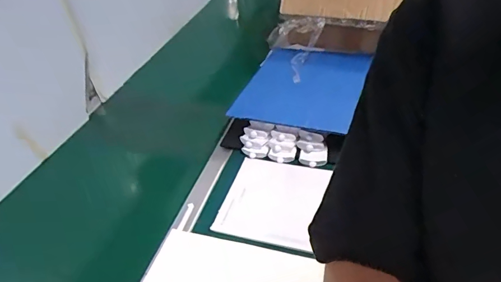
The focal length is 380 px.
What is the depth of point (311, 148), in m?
0.811
